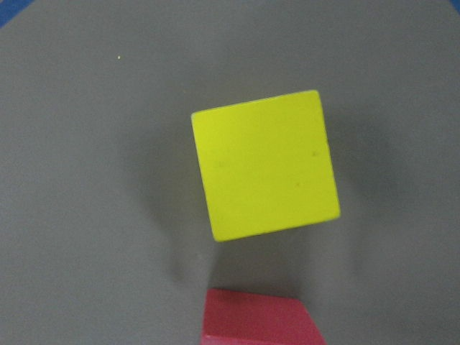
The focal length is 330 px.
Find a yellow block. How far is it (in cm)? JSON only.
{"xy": [262, 149], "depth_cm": 12.7}
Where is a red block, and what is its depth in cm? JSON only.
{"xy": [238, 318], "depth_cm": 14.5}
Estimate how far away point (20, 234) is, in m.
0.175
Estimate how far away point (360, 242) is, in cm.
18.2
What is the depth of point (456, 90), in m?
0.182
